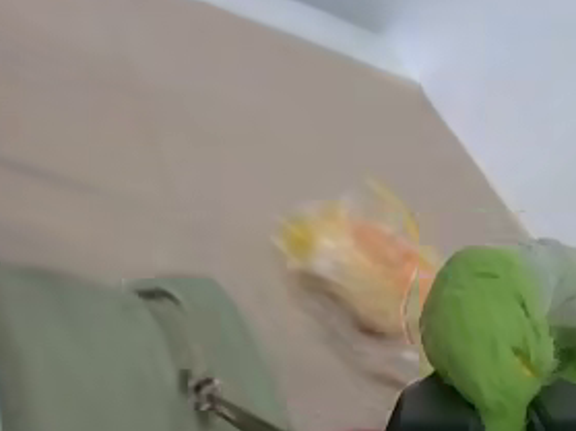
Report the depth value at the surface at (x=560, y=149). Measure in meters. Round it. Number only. 0.75
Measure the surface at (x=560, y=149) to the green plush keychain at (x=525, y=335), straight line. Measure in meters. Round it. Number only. 0.71
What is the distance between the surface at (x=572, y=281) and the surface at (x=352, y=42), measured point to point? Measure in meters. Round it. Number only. 0.85
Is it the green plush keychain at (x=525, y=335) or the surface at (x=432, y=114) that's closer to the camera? green plush keychain at (x=525, y=335)
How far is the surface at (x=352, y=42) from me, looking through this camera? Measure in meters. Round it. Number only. 0.92
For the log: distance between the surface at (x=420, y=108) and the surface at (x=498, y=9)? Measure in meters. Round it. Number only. 0.13
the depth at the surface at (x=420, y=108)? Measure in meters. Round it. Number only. 0.88
